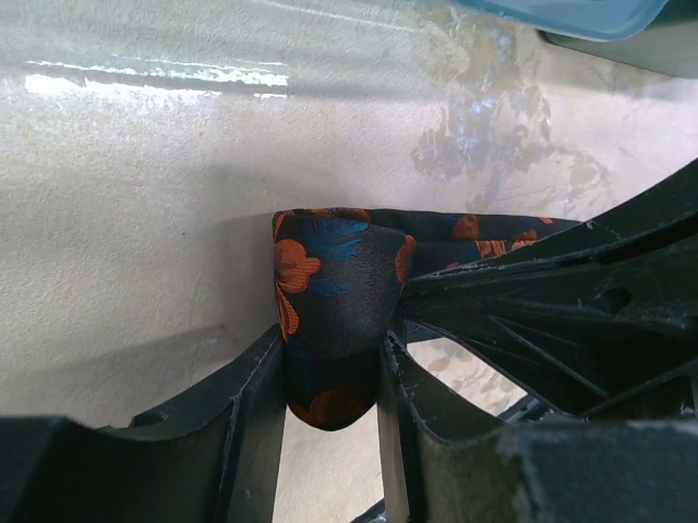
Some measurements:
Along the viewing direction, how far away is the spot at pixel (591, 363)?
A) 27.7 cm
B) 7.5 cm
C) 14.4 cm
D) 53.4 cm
C)
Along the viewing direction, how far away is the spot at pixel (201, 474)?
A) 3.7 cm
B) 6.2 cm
B)
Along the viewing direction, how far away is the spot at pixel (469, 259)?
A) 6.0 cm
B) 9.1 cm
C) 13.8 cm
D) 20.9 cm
D)
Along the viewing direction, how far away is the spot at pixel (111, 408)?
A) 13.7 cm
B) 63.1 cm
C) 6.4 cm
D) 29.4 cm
A)
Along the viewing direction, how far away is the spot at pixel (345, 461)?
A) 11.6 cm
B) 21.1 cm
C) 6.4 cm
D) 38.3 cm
B)
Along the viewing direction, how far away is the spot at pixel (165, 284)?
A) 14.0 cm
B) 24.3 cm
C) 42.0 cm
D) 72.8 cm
A)
